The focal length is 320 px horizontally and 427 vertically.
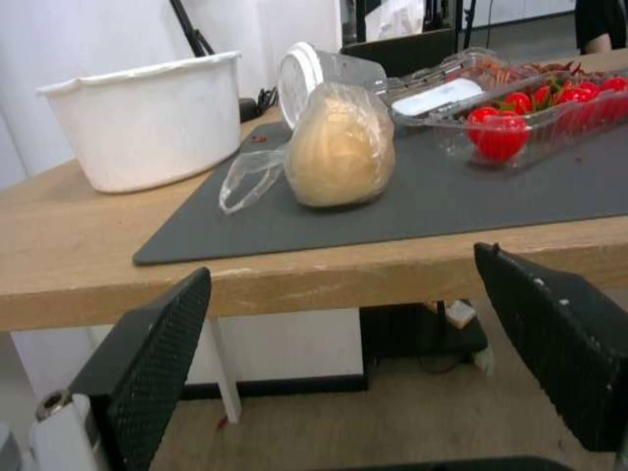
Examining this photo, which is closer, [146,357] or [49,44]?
[146,357]

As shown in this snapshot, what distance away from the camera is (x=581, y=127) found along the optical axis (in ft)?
0.876

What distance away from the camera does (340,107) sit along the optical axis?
0.215 metres

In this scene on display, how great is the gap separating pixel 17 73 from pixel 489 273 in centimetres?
111.0

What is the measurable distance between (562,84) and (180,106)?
1.206 ft

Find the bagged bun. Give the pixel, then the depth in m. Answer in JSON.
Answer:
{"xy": [340, 150], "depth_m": 0.213}

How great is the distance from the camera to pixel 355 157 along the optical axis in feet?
0.700

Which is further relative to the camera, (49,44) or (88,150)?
(49,44)

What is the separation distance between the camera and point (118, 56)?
0.772 m

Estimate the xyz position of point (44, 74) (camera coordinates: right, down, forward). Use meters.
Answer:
(-0.681, -0.317, 0.793)

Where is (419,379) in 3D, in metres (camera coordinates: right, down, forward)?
(0.369, 0.361, 1.108)

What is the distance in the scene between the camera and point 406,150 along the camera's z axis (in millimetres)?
321

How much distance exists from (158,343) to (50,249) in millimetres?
257

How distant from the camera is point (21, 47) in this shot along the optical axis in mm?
775

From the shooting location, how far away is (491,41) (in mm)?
2343

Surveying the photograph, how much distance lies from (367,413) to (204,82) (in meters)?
0.933

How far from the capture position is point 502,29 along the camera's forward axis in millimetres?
2307

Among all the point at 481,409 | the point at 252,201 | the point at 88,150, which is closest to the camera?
the point at 252,201
